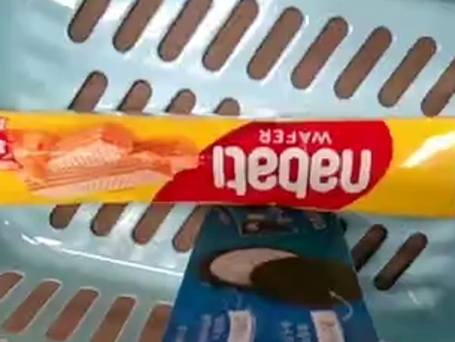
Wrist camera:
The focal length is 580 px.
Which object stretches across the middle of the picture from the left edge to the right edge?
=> It is a packet of Nabati wafers.
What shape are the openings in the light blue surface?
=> They are elongated slots with rounded ends.
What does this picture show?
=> A yellow and red packet of Nabati wafers lies upside down across a blue package in a light blue plastic basket with slots.
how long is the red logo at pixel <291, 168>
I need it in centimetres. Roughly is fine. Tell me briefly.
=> My estimate is 6 centimetres.
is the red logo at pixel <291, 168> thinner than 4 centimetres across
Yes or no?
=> yes
